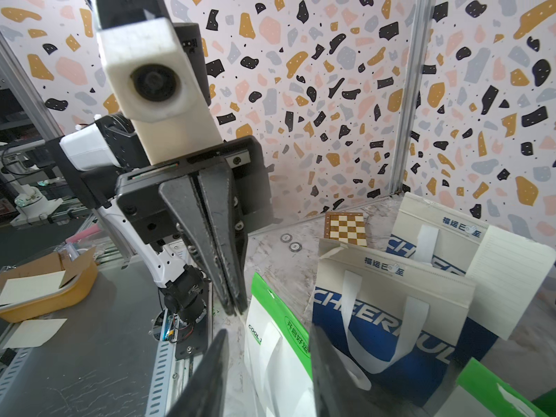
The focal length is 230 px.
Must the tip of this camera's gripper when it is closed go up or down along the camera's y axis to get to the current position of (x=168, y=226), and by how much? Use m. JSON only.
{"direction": "up", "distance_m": 0.038}

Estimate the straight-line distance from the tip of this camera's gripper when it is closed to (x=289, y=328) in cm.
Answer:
19.7

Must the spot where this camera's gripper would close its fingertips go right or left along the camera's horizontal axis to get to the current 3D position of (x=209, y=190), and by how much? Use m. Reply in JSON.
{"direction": "left", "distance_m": 0.039}

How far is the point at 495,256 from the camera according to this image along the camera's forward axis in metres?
0.342

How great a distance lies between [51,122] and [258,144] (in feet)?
2.336

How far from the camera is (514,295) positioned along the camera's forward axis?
328mm

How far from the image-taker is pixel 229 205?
134mm

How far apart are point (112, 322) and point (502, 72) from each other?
1.082 m

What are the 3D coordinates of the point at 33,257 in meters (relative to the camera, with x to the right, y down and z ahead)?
(-0.742, 0.138, 0.682)

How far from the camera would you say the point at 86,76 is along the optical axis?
1.818ft

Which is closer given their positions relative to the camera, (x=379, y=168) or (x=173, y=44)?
(x=173, y=44)

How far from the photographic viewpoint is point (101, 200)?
414 mm

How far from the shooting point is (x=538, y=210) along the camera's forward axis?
0.515 metres

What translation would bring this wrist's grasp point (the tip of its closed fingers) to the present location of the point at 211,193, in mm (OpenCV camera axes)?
(-37, -59, 41)

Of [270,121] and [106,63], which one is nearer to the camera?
[106,63]

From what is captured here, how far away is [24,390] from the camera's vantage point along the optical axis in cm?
49.9

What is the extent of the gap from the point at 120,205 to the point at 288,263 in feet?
1.940

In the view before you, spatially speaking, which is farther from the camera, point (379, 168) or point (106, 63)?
point (379, 168)

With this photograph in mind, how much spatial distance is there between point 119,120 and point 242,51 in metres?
0.479

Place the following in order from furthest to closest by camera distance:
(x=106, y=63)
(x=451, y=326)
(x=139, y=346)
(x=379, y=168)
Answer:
1. (x=379, y=168)
2. (x=139, y=346)
3. (x=451, y=326)
4. (x=106, y=63)

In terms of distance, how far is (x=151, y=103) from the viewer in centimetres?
10.8

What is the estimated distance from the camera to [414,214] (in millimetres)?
426

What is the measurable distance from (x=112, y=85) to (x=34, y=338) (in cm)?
84.2

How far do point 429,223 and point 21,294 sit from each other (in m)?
0.992

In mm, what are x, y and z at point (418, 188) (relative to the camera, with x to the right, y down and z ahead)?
(490, -66, 832)

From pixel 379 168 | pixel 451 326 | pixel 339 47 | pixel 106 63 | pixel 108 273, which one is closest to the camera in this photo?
pixel 106 63

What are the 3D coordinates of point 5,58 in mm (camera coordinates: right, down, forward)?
(-595, -305, 487)
